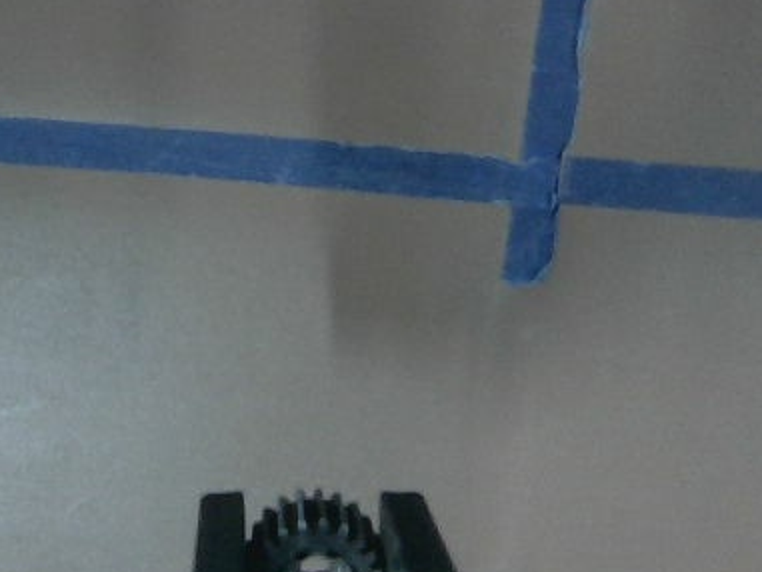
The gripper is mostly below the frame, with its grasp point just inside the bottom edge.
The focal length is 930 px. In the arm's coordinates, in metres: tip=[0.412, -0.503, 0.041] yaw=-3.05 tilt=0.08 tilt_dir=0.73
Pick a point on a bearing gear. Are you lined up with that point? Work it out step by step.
Bearing gear: pixel (313, 547)
Going straight down, the gripper lands at: (312, 550)
Gap right in the image ~ 0.000 m
Gap up in the image ~ 0.003 m
Image right, in the arm's axes = (cos(yaw), sin(yaw)) = (cos(-3.05), sin(-3.05)) = (-0.996, -0.091)
Image up, in the arm's axes = (-sin(yaw), cos(yaw)) = (0.091, -0.996)
Move = gap right * image right + gap up * image up = 0.000 * (-0.996, -0.091) + 0.003 * (0.091, -0.996) = (0.000, -0.003) m
Target = tip + move = (0.412, -0.503) + (0.000, -0.003) = (0.412, -0.506) m
Distance to move = sqrt(0.000**2 + (-0.003)**2) = 0.003 m
Lined up (within 0.02 m)? 0.003 < 0.02, so yes
